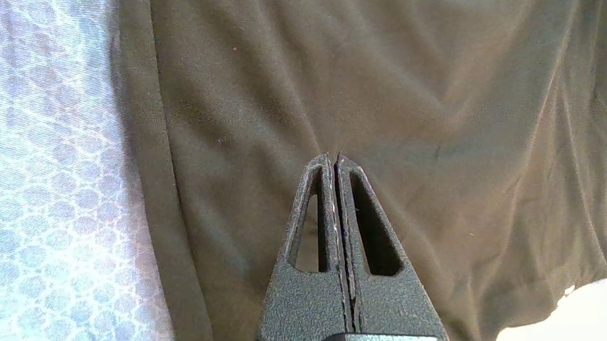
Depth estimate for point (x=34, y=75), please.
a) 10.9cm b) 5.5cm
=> a
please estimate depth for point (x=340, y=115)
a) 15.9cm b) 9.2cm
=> a
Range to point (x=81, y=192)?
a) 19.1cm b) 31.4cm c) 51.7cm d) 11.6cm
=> d
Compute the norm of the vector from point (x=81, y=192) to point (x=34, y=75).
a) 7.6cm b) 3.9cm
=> b
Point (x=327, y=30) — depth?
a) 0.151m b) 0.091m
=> a
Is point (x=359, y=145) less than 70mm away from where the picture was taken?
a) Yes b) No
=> b
